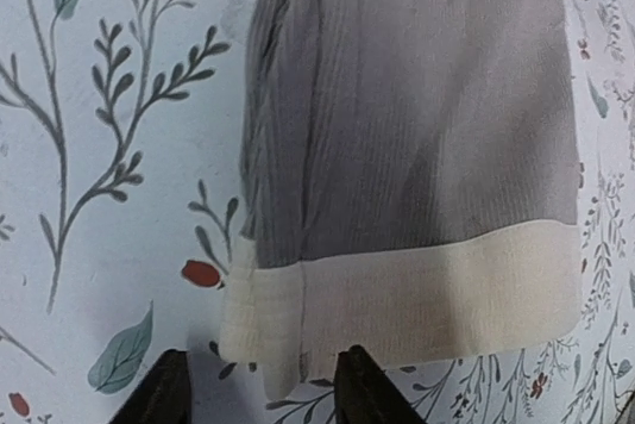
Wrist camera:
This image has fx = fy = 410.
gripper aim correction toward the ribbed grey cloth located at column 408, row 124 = 4.7 cm to the right and 4.4 cm up.
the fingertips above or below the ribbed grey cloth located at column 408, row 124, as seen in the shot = Below.
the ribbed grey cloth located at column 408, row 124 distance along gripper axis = 5.4 cm.
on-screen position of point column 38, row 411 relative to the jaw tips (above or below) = Below.
